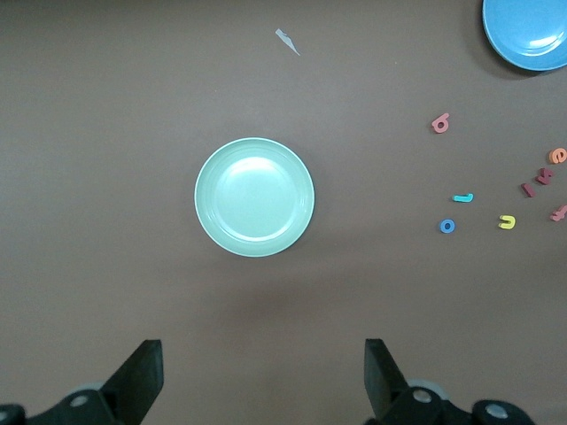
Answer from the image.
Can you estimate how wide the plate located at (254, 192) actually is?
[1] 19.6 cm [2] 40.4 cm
[1] 19.6 cm
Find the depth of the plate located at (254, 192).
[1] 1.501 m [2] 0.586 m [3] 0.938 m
[2] 0.586 m
